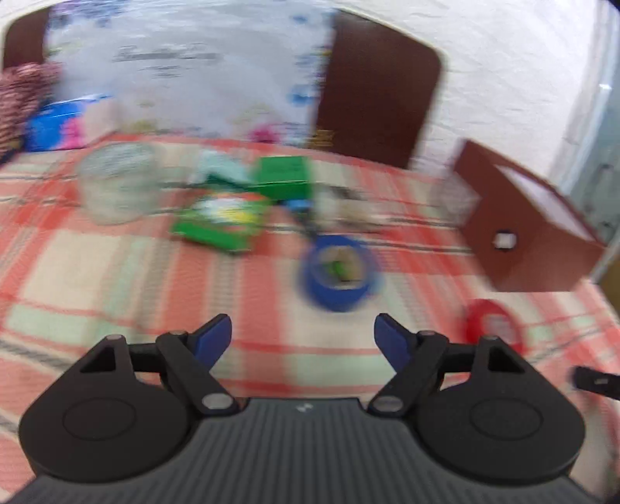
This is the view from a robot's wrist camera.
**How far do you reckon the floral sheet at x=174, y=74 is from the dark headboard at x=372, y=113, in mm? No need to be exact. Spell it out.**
Three hundred thirteen millimetres

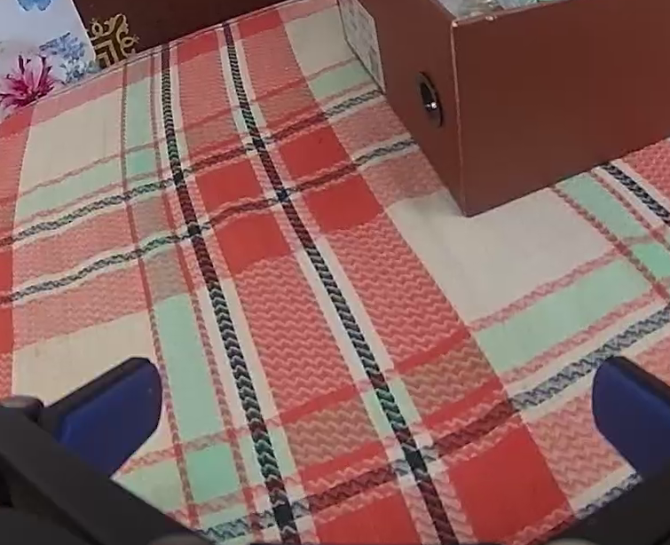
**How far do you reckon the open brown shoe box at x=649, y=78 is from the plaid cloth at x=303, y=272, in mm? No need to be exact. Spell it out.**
One hundred eighty-one millimetres

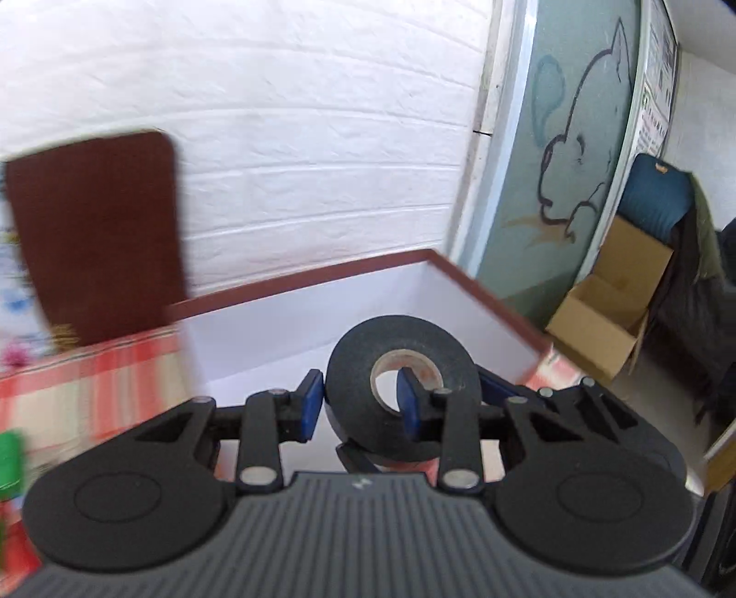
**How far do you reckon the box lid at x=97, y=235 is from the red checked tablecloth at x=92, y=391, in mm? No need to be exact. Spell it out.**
One hundred sixty-two millimetres

